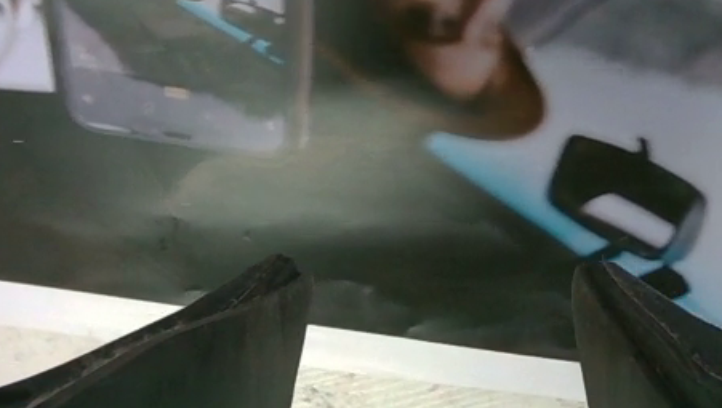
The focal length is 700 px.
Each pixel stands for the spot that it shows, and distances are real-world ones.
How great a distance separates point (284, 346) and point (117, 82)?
4.31 inches

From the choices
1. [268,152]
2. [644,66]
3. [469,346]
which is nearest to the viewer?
[644,66]

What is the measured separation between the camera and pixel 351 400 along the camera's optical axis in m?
0.262

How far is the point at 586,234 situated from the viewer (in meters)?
0.220

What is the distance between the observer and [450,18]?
0.626 feet

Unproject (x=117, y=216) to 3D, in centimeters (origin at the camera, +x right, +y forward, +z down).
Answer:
(-7.5, 22.8, 0.4)

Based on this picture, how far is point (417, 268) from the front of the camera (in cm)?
23.1

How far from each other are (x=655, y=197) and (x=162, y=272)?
6.37 inches

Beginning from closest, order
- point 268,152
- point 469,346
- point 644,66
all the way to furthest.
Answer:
1. point 644,66
2. point 268,152
3. point 469,346

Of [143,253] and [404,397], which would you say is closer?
[143,253]

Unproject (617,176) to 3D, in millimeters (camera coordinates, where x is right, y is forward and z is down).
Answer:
(81, 210, -9)

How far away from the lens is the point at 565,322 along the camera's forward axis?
23.8cm

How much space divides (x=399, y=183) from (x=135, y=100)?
8.1cm

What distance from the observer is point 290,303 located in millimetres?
140

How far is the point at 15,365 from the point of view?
0.863ft

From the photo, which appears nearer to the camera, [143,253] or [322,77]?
[322,77]

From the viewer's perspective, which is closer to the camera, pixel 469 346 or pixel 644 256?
pixel 644 256

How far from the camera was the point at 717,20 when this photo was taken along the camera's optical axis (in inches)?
7.28

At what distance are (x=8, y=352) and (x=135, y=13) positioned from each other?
0.447ft

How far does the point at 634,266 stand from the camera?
225 millimetres

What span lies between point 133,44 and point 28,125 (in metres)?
0.043

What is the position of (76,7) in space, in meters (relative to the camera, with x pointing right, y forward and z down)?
(-0.077, 0.198, -0.054)

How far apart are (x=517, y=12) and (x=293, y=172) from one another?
0.082 m
